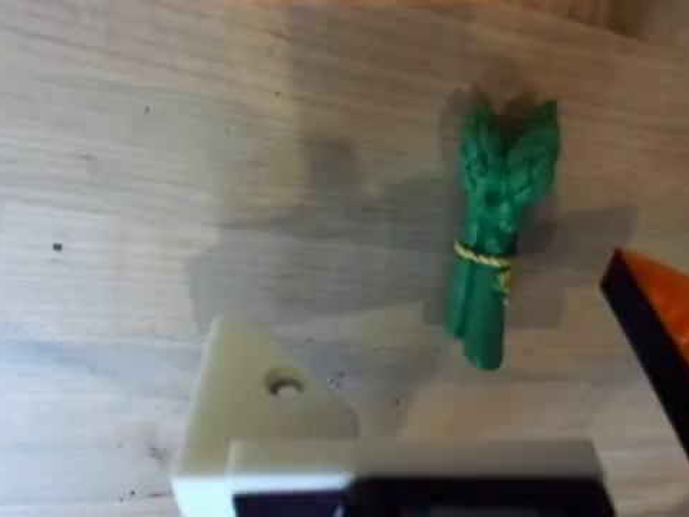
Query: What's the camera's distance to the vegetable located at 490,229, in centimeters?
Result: Estimated at 18.2 cm.
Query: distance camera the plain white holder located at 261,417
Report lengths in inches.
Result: Roughly 4.2 in from the viewpoint.
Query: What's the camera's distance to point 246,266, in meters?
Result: Point 246,266 sits about 0.187 m away.
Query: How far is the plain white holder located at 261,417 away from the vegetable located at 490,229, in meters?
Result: Roughly 0.110 m in a straight line.
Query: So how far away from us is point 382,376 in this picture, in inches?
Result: Point 382,376 sits about 8.7 in away.
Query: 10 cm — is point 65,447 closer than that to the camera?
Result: No
